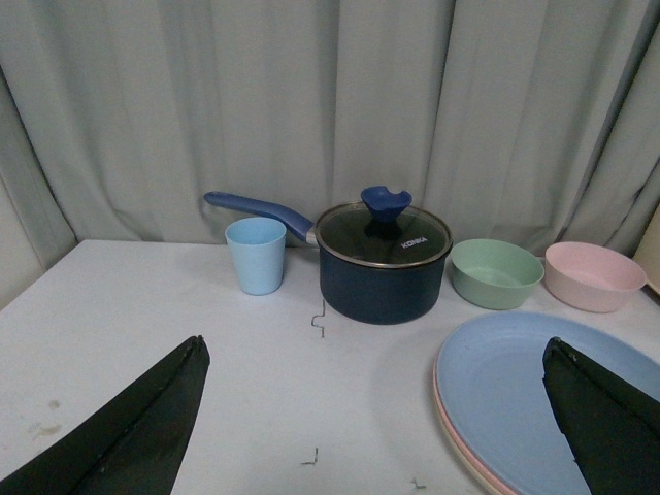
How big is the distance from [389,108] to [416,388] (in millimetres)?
329

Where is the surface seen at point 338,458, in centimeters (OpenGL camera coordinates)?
(0.7, -17.5, -35.0)

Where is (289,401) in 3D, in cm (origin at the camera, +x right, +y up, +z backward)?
(-4.0, -14.5, -40.1)

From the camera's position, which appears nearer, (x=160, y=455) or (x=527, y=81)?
(x=160, y=455)

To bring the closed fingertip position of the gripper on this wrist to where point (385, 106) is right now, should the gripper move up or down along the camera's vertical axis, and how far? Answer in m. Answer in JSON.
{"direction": "up", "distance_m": 0.203}

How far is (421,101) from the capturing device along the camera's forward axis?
50.1cm

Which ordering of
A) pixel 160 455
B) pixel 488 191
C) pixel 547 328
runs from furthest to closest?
pixel 488 191
pixel 547 328
pixel 160 455

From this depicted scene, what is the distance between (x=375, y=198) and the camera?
491mm

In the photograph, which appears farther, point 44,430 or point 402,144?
point 402,144

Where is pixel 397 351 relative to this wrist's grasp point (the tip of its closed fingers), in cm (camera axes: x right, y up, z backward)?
(6.7, -8.9, -36.3)

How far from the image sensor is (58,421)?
380mm

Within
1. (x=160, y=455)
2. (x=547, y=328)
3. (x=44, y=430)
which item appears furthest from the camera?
(x=547, y=328)

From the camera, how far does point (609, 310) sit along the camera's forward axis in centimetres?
53.0

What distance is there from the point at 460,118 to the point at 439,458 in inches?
15.02

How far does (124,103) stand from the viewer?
50.9 cm

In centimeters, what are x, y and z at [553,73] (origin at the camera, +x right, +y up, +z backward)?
(26.8, 21.6, -48.9)

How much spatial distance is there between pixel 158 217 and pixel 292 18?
0.34 meters

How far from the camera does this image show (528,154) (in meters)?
0.55

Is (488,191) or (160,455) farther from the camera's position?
(488,191)

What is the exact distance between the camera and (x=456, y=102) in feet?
1.62

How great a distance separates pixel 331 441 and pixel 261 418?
0.07 meters

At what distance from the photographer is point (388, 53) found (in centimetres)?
47.0

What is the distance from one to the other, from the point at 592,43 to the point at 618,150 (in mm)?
144

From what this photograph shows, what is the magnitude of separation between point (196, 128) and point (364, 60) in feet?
0.76

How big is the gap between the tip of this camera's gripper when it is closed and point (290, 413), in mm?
319

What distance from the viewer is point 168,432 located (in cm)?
8.2

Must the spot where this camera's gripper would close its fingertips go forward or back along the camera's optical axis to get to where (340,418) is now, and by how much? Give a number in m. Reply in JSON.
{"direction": "forward", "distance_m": 0.284}
